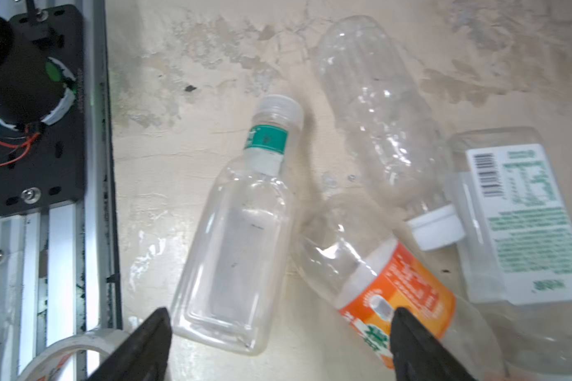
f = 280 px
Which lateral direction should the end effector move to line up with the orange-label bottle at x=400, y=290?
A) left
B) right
B) right
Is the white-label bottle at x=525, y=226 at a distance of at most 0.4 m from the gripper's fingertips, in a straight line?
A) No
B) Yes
B) Yes
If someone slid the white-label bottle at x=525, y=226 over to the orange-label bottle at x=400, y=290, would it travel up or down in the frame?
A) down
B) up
A) down
